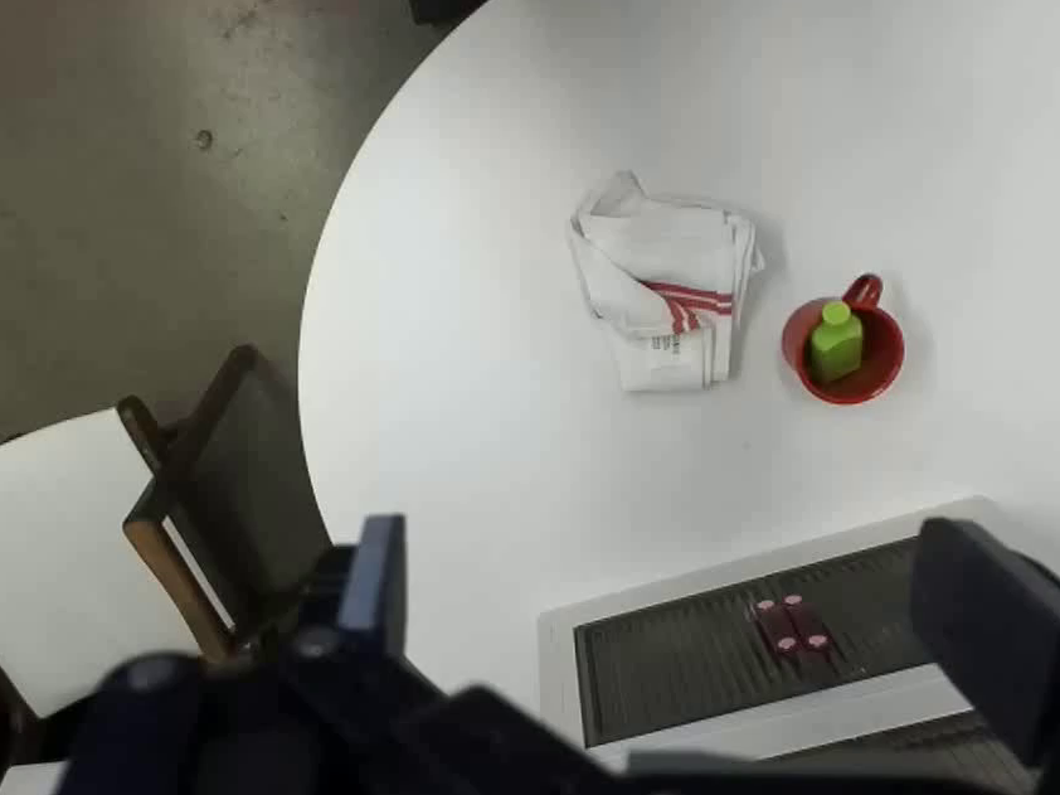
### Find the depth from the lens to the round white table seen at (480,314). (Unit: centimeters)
Around 95.1 cm.

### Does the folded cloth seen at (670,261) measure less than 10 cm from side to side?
no

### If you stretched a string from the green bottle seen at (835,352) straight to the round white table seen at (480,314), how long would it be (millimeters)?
About 348 mm.

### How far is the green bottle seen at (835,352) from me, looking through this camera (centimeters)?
Its depth is about 87.7 cm.

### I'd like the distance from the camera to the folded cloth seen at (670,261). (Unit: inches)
Roughly 34.0 in.

